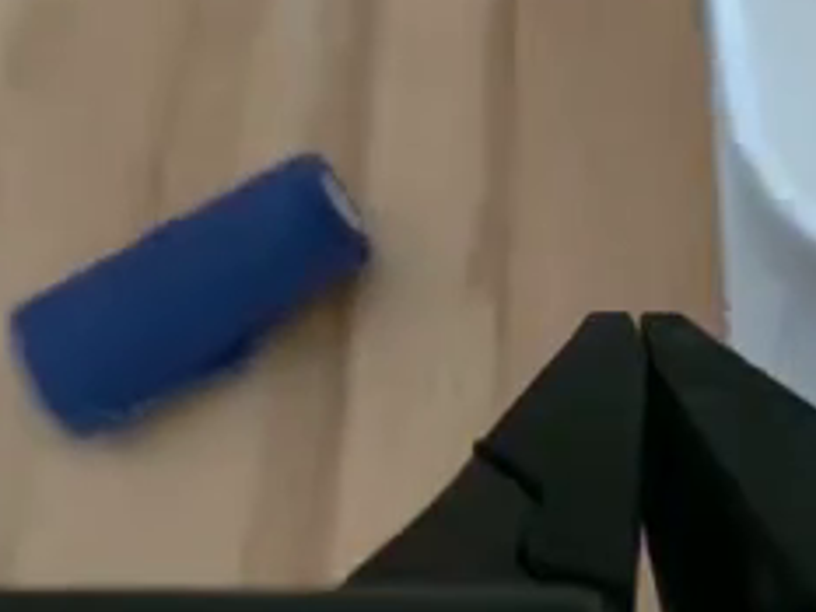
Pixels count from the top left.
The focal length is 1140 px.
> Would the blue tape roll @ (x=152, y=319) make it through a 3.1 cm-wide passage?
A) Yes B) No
B
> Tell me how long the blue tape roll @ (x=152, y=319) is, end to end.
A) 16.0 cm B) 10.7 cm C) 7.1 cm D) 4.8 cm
B
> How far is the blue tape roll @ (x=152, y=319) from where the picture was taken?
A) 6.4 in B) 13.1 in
B
